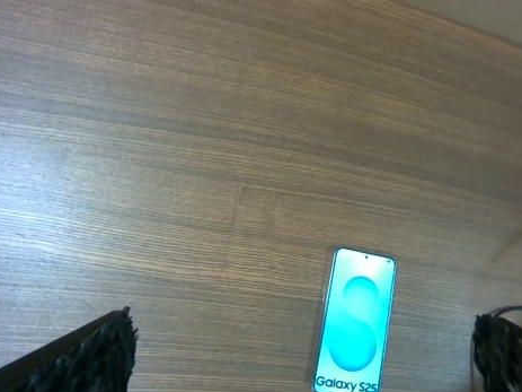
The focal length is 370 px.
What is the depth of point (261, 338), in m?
0.355
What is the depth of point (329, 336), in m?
0.366
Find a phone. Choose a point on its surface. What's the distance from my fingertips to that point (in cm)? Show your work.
Where the fingertips would meet: at (308, 334), depth ~ 9.5 cm
Phone: at (360, 293), depth ~ 38.1 cm
Forward = object depth - fingertip depth = 38.1 - 9.5 = 28.6 cm
Right of the fingertips ~ 5.1 cm
Down from the fingertips ~ 5.9 cm
Distance = sqrt(forward**2 + right**2 + down**2) = sqrt(28.6**2 + 5.1**2 + 5.9**2) = 29.6 cm
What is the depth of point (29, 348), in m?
0.305
